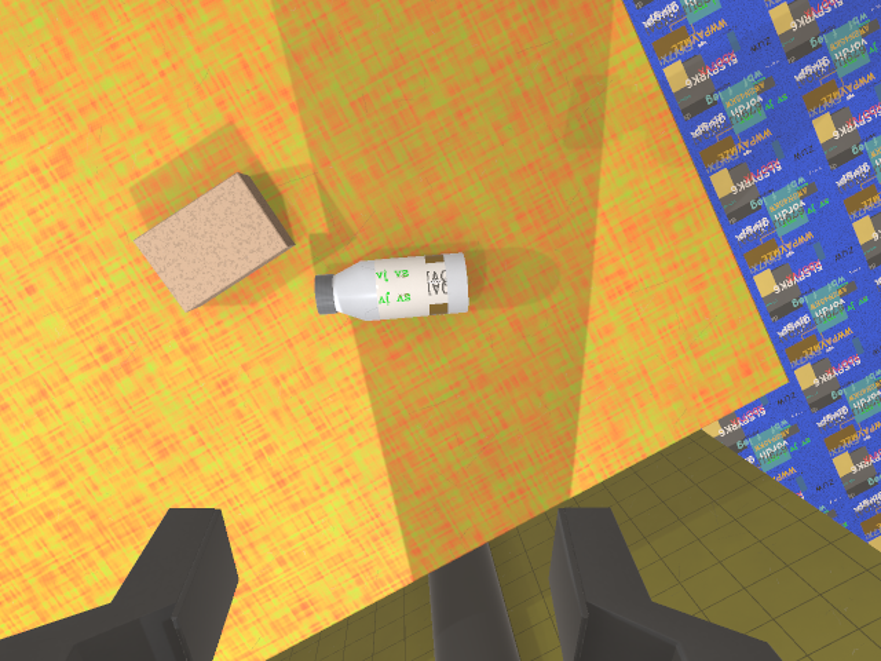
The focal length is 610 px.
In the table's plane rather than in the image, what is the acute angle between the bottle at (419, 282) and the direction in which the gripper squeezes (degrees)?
4
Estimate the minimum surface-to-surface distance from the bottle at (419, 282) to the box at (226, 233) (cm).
2.8
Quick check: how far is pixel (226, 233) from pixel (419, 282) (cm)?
14.2
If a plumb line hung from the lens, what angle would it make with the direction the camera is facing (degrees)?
11
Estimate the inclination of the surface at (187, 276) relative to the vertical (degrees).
90
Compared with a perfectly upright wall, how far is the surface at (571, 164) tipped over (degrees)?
90
